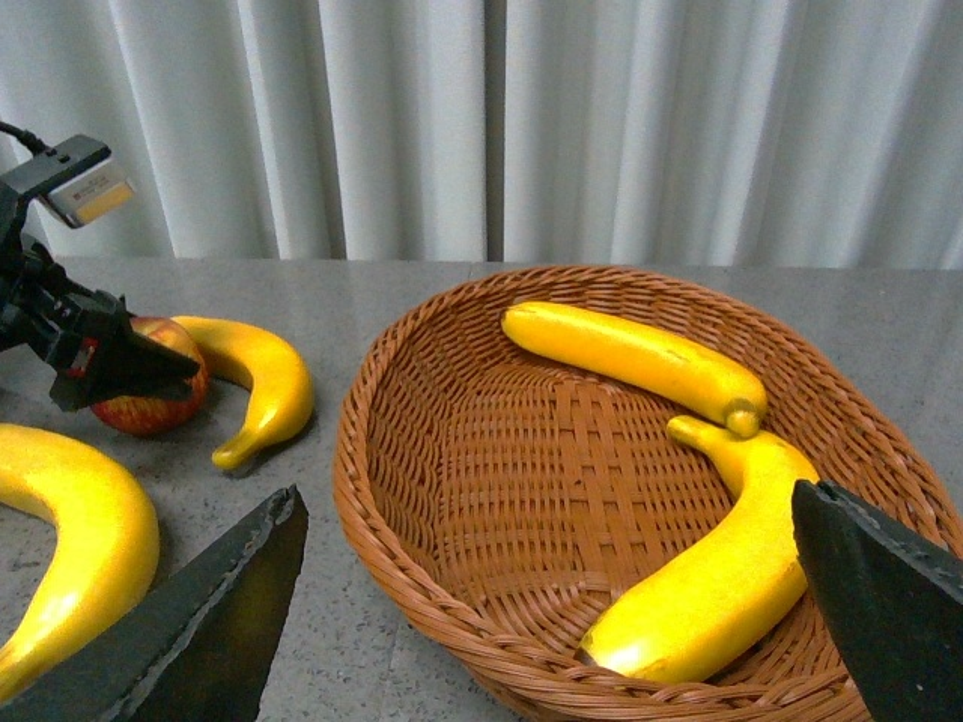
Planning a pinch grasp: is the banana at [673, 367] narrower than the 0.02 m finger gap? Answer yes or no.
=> no
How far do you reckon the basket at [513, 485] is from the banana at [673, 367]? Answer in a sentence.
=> It comes to 0.124 m.
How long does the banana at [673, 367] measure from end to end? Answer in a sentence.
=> It measures roughly 0.176 m.
